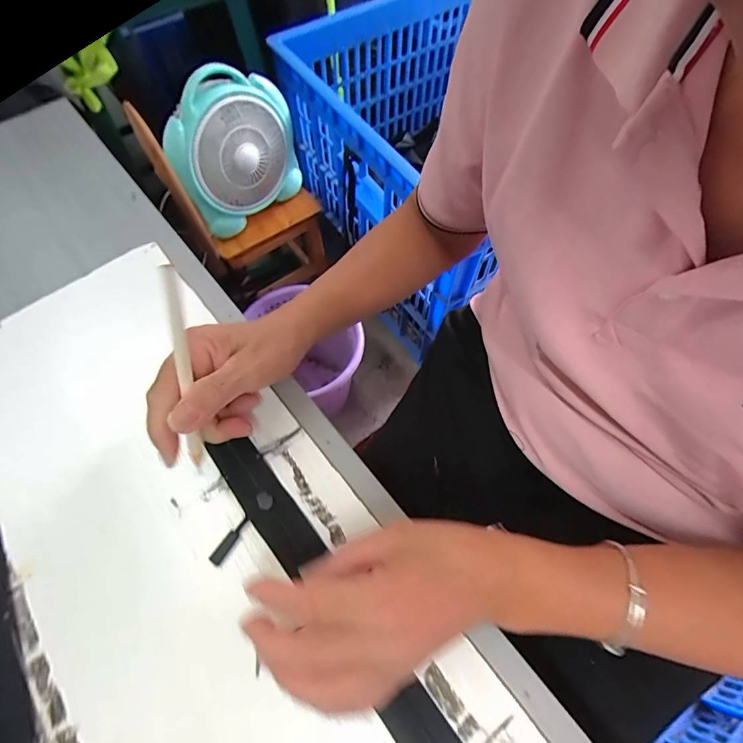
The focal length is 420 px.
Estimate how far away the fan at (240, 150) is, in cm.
75.1
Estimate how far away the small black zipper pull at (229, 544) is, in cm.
29.4
